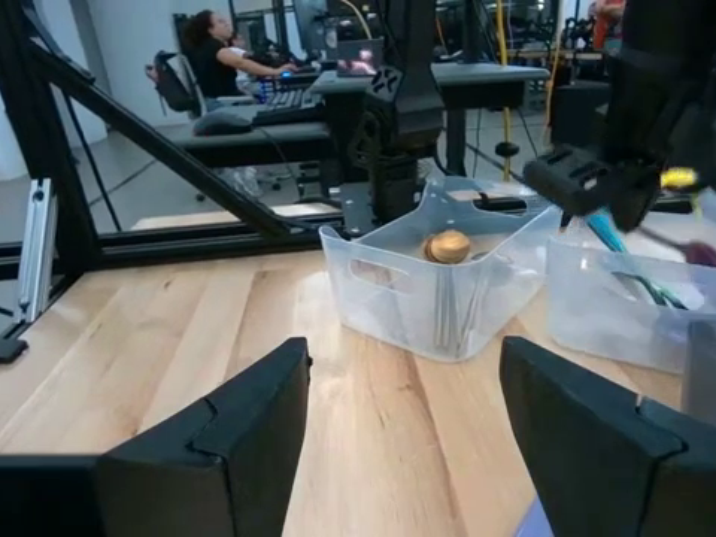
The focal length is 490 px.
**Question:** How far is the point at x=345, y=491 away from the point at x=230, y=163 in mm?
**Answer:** It's about 779 millimetres.

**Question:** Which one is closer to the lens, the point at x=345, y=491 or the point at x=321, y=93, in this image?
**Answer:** The point at x=345, y=491, by the look of it.

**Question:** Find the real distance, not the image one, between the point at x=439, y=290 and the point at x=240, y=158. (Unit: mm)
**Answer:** Approximately 696 millimetres.

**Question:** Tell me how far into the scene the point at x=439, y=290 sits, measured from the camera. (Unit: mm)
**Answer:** That's 323 millimetres.

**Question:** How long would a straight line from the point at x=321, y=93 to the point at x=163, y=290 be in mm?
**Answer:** Best guess: 494 millimetres.

